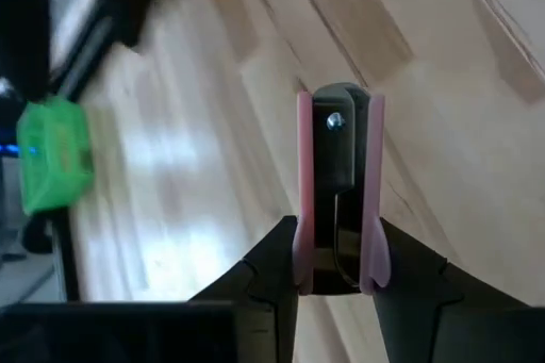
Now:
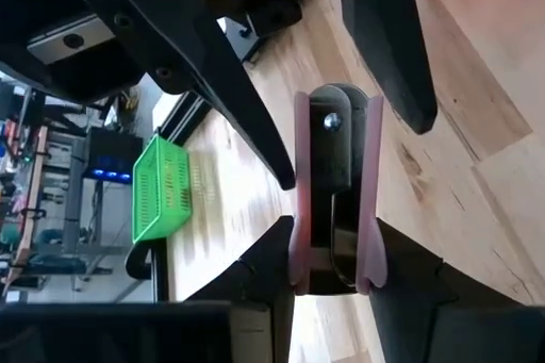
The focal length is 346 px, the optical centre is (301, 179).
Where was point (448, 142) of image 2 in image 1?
[342, 74]
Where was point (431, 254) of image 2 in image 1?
on the gripper
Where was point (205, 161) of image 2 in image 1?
[103, 115]
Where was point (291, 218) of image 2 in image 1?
on the gripper
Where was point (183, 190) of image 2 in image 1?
[81, 150]
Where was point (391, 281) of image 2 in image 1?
on the gripper
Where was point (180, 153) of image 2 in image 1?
[74, 110]
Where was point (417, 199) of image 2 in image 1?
hidden
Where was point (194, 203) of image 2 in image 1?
[95, 165]
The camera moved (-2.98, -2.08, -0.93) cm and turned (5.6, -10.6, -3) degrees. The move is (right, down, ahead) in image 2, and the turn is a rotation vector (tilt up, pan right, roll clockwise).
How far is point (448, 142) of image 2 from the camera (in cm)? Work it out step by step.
Same point in image 1: (342, 74)
Lens distortion: small
Corrected for the turn = (342, 74) rotated by (-5.6, 10.6, 3) degrees = (412, 111)
Disparity in x = 412 − 448 = -36 px
Pixels from centre = 412 − 301 = 111 px
Depth = (focal length × move right − pixels from centre × move ahead) ÷ disparity = (346 × (-2.98) − 111 × (-0.93)) ÷ (-36) = (-1031.08 − (-103.23)) ÷ (-36) = -927.85 ÷ (-36) = 25.8 cm
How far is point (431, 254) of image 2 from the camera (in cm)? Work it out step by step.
Same point in image 1: it moves with the camera, so can't triangulate
Depth by eye ≈ 7.8 cm
